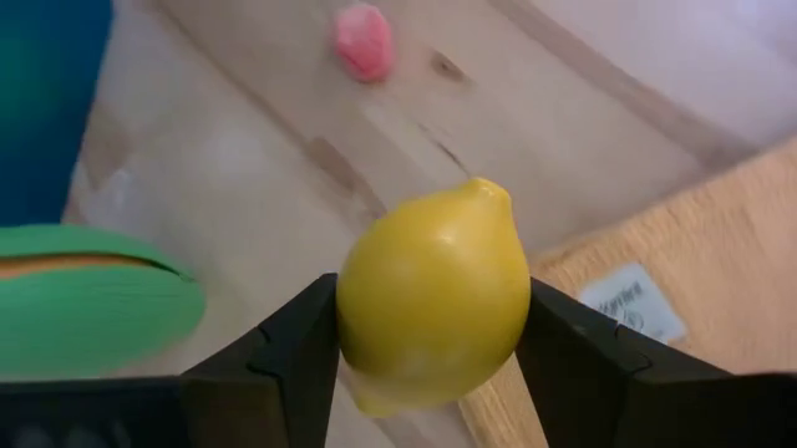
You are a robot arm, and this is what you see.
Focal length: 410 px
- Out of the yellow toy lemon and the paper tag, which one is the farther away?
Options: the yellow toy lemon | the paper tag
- the paper tag
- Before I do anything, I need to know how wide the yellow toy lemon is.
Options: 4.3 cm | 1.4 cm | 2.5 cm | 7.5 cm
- 4.3 cm
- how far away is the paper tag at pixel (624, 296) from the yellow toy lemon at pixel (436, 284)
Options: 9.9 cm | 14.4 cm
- 9.9 cm
